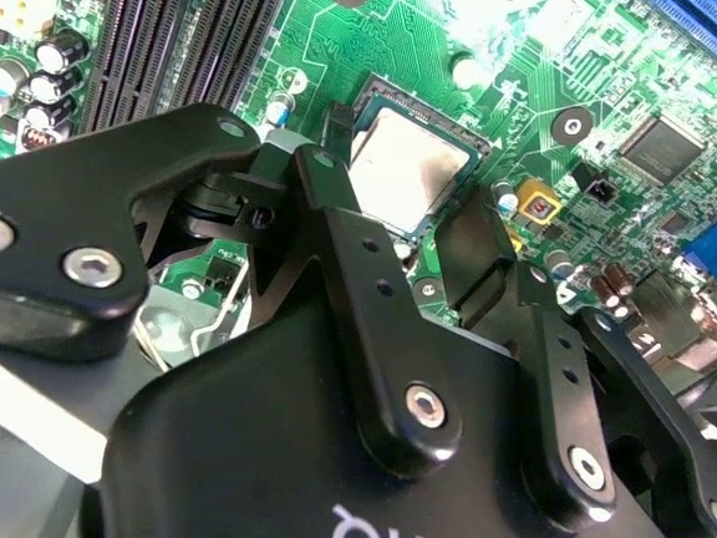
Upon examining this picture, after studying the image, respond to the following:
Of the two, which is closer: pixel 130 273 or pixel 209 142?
pixel 130 273

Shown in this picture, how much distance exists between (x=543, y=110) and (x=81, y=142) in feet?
0.385

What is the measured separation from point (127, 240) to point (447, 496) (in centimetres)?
5.6

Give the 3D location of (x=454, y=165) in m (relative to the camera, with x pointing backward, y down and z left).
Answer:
(-0.145, -0.031, -0.029)

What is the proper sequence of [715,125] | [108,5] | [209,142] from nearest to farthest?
[209,142], [108,5], [715,125]

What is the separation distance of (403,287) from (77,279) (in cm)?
4.9

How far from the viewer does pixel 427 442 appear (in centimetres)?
6.2

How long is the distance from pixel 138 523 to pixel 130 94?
0.118 meters

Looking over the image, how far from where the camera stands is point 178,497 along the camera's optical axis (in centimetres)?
5.1

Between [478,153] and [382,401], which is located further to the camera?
[478,153]

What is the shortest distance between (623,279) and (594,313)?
0.169 ft

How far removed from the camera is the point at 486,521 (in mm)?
65

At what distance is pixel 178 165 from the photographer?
89mm

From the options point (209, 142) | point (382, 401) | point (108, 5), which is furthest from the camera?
point (108, 5)

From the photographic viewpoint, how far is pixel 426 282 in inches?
7.15

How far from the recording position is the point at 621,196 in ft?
0.515

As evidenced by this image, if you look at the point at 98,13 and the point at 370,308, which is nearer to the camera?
the point at 370,308

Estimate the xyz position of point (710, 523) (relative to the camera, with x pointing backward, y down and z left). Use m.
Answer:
(-0.084, 0.044, -0.060)

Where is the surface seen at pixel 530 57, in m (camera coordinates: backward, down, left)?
(-0.130, -0.057, -0.047)

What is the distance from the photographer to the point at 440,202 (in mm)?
154

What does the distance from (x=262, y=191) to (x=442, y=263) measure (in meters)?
0.069

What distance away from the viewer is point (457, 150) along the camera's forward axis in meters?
0.143

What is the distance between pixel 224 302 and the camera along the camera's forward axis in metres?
0.184
